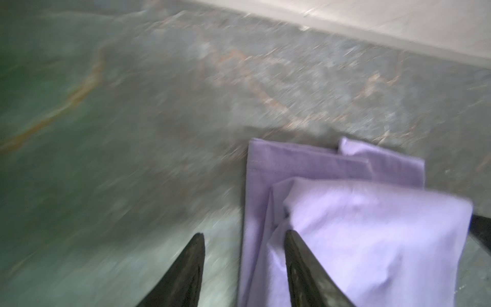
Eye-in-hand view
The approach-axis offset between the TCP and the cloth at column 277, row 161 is 0.064 meters.
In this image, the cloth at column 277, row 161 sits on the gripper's right.
